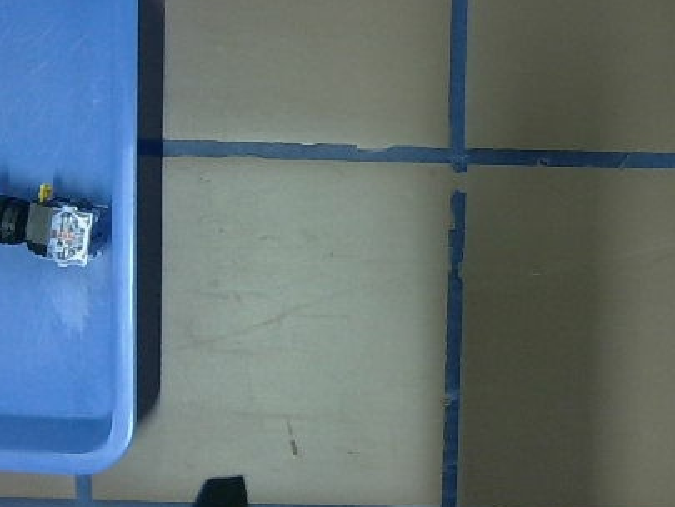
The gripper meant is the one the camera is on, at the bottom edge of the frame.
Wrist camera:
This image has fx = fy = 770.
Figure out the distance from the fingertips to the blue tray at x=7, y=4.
17.0 inches from the fingertips.
